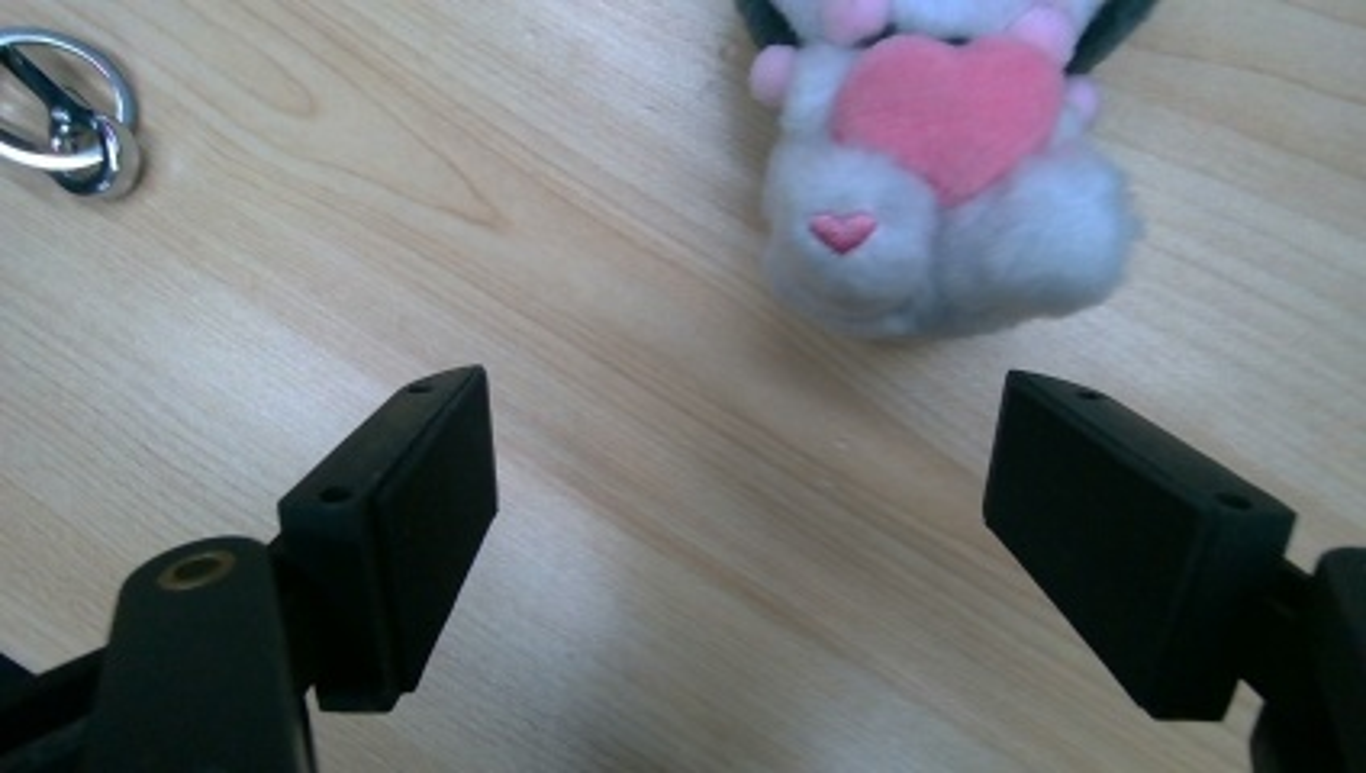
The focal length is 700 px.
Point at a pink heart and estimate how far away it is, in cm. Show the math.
Location: (942, 178)
Edges: (868, 52), (1034, 152)
Size in pixels = √((1034 - 868)² + (152 - 52)²) = 194 px
Physical size ≈ 2.7 cm
Distance = focal length · physical size / size in pixels = 700 · 2.7 / 194 = 9.7 cm
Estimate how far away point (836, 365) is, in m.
0.146
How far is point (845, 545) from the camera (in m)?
0.144
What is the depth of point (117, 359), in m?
0.152
